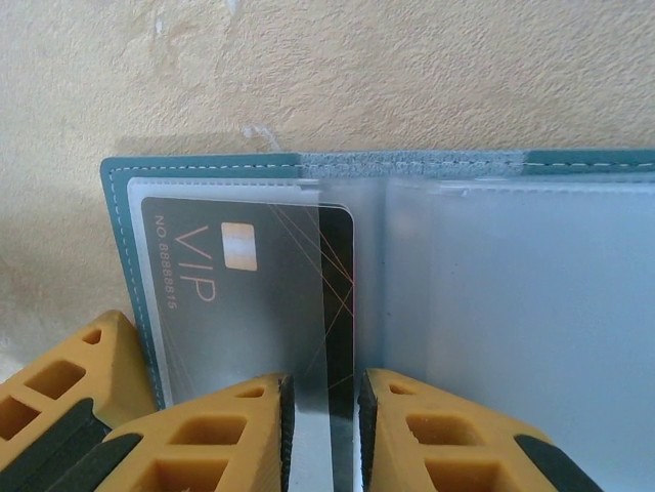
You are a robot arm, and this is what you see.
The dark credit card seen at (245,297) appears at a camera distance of 0.094 m.
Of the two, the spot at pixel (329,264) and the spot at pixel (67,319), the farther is the spot at pixel (67,319).
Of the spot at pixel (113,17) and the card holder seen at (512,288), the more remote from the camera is the spot at pixel (113,17).
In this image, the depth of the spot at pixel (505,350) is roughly 0.080 m.
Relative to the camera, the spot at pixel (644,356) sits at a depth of 0.072 m.
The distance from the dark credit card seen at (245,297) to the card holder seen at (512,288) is 0.057 m.
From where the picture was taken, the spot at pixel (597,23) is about 0.065 m away.
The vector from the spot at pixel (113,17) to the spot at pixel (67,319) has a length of 0.100 m.
